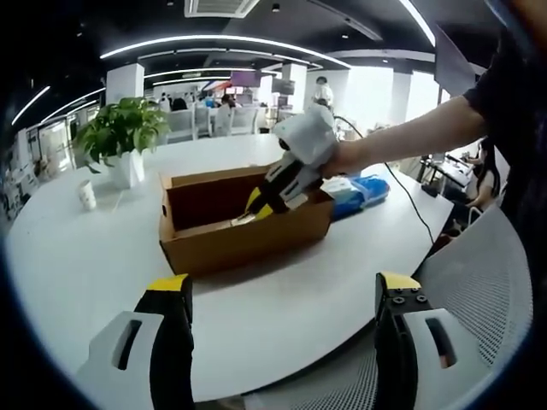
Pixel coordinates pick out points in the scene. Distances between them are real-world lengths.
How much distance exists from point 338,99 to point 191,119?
16.064 ft

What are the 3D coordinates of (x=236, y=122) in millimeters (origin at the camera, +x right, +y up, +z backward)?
(-619, 1045, -2291)

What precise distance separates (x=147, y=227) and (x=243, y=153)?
0.561 metres

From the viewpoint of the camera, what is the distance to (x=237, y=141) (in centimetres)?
100.2

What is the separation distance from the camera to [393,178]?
2.341 ft

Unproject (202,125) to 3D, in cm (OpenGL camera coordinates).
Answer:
(-134.3, 123.0, -269.3)

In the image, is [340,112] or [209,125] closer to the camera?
[209,125]

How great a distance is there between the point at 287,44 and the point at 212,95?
344.0cm

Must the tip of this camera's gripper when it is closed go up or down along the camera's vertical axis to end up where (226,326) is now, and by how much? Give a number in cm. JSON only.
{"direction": "down", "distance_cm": 11.9}

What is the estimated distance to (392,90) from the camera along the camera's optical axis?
3.742 meters

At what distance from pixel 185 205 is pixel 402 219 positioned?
55.1cm

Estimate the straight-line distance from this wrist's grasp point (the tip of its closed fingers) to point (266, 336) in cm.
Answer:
14.1

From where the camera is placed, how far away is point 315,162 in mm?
245

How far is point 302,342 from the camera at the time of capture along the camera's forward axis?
17.7 centimetres

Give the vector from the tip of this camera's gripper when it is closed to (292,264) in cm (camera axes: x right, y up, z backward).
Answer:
(2.2, -6.2, -17.2)

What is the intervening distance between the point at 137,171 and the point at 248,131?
7.168 feet

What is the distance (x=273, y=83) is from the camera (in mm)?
3308

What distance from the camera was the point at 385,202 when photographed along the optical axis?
0.512 meters

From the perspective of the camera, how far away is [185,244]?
20.9cm

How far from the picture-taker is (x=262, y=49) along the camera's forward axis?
161.48 inches

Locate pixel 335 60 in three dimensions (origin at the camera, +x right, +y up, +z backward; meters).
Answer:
(1.683, 4.298, -4.235)

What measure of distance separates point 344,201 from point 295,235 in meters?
0.178

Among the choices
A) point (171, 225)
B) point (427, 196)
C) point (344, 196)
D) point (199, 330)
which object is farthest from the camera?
point (427, 196)

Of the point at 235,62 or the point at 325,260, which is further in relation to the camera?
the point at 235,62

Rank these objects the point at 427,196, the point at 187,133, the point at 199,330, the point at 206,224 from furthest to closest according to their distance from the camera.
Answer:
the point at 187,133 > the point at 427,196 > the point at 206,224 > the point at 199,330

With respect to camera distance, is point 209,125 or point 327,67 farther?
point 327,67

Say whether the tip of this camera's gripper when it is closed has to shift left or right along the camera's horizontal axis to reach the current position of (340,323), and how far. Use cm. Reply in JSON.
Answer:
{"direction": "right", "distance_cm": 8.6}
